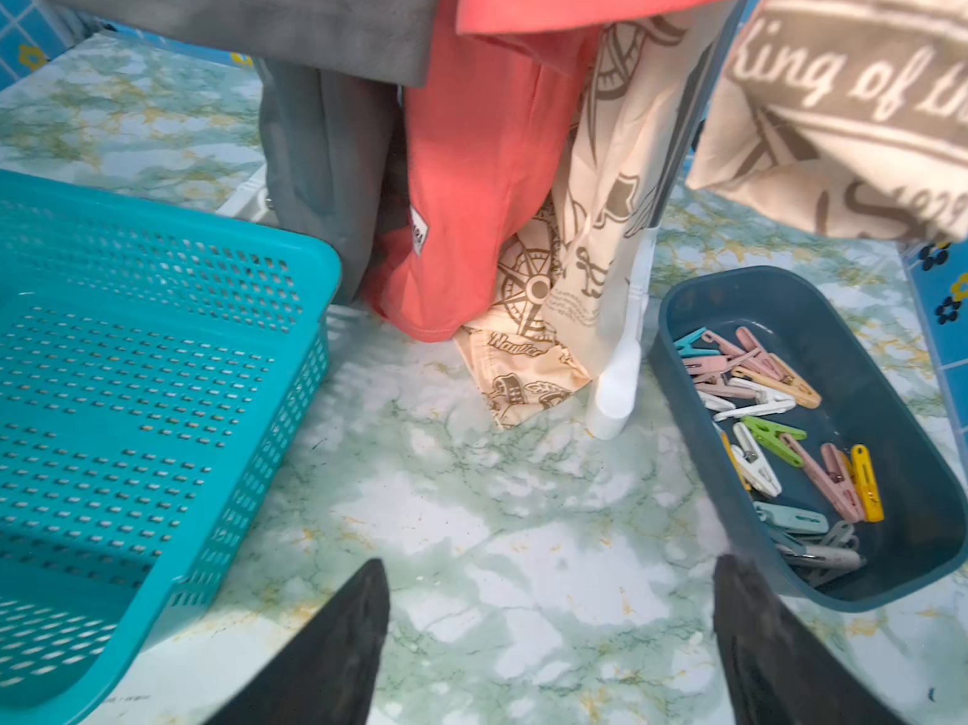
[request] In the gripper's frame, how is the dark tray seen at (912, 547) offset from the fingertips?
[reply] Right: 26.5 cm, down: 16.8 cm, forward: 14.6 cm
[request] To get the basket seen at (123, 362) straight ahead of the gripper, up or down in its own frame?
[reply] Down
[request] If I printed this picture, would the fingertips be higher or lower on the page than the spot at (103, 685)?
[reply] Higher
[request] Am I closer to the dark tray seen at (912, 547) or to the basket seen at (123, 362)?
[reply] The dark tray
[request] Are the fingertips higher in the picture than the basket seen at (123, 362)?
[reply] No
